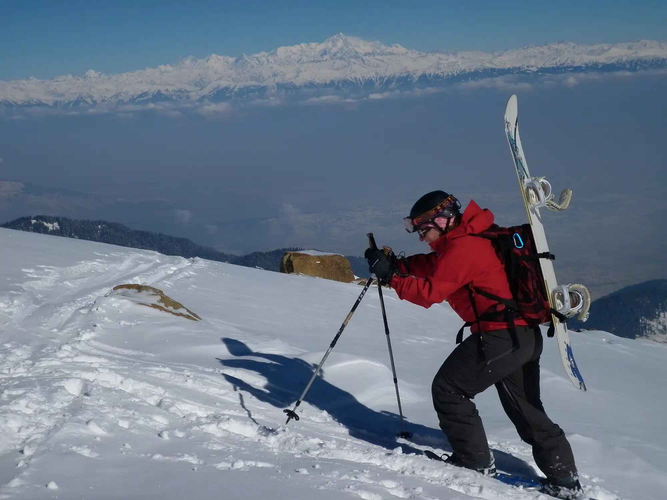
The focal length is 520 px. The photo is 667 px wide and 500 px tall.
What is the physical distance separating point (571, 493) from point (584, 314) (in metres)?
1.48

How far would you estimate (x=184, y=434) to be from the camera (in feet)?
13.3

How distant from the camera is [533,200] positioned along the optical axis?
449cm

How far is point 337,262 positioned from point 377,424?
13521 millimetres

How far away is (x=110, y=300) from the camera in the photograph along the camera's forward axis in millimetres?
8438

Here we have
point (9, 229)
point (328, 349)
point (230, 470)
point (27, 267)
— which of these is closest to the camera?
point (230, 470)

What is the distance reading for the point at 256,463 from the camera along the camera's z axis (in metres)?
3.74

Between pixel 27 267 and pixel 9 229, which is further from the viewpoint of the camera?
pixel 9 229

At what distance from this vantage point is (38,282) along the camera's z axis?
9.81 m

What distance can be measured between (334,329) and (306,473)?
6632mm

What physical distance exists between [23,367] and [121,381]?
1.06m

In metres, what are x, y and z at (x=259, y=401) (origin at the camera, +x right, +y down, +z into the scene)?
(-0.81, 1.66, 5.67)

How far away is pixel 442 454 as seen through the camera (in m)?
4.99

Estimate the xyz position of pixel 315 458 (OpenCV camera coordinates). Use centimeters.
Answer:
(-14, 168, 416)

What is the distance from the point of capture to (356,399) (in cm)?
636

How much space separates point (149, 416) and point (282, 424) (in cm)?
136

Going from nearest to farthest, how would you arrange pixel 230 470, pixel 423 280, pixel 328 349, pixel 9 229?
pixel 230 470 → pixel 423 280 → pixel 328 349 → pixel 9 229

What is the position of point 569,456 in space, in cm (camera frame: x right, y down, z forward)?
(196, 171, 428)

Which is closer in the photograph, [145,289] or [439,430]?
[439,430]

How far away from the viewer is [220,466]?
3508 millimetres

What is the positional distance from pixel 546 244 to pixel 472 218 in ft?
2.77

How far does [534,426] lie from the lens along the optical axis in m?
4.32

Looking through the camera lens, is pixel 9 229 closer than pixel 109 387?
No
